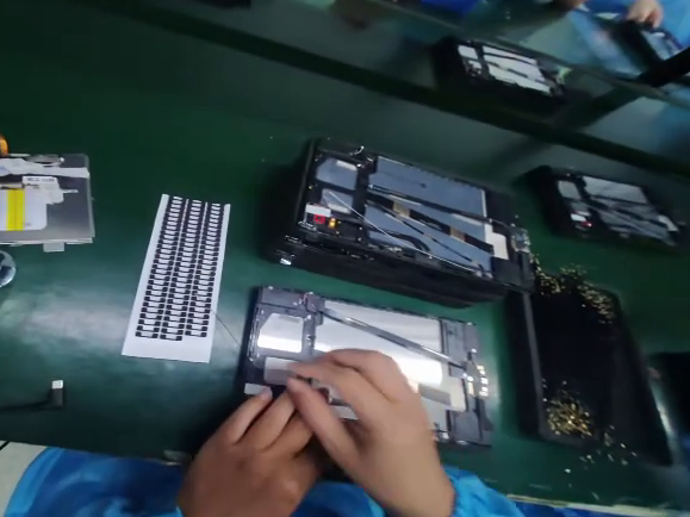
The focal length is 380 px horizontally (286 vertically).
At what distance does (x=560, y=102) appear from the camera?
907mm

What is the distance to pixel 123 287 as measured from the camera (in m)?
0.30

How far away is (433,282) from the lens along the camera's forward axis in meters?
0.42

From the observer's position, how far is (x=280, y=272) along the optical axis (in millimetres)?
388

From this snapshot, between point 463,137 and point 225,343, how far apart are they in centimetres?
64.3

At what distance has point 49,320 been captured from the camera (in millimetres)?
254

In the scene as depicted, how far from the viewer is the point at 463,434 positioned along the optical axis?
0.41 m

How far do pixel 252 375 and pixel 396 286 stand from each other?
19.3cm

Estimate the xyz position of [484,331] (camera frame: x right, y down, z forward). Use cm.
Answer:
(14.8, 11.1, 51.5)

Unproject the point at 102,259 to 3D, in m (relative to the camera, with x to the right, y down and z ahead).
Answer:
(-0.218, 0.002, 0.299)

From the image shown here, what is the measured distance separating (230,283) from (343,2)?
0.89m

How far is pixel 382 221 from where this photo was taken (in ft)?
1.24

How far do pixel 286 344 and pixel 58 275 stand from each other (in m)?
0.22

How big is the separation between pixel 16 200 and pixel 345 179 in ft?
1.04

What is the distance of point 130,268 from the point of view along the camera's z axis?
12.05 inches

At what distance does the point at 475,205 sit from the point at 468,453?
1.035 feet

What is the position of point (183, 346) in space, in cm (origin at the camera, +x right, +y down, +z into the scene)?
(-13.5, 10.3, 30.2)

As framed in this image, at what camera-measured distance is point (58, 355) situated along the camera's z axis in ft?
0.81
